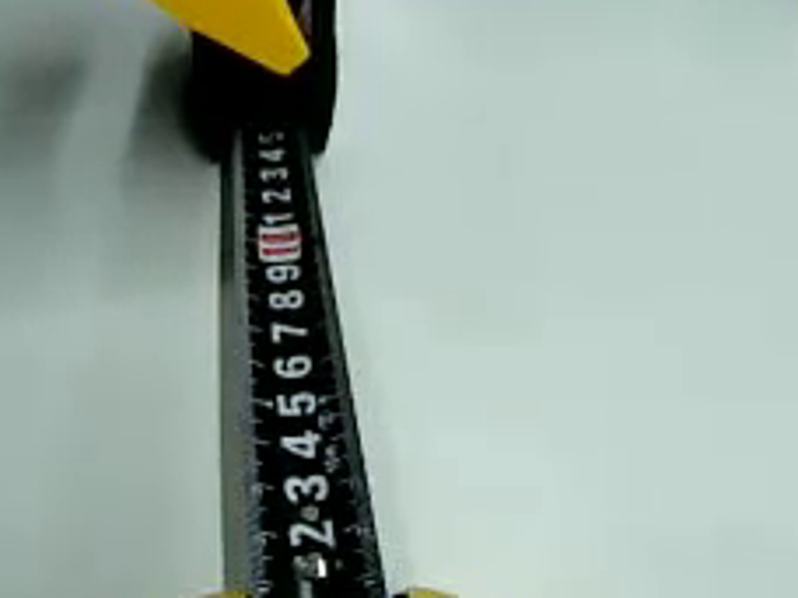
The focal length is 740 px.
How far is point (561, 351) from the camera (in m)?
0.180
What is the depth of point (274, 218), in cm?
18.8
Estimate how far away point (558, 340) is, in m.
0.182
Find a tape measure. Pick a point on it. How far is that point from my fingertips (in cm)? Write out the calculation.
Where the fingertips would meet: pixel (352, 566), depth ~ 12.5 cm
Tape measure: pixel (313, 578), depth ~ 11.2 cm
Forward = object depth - fingertip depth = 11.2 - 12.5 = -1.3 cm
Right of the fingertips ~ -0.7 cm
Down from the fingertips ~ -0.4 cm
Straight-line distance = sqrt(forward**2 + right**2 + down**2) = sqrt((-1.3)**2 + (-0.7)**2 + (-0.4)**2) = 1.5 cm
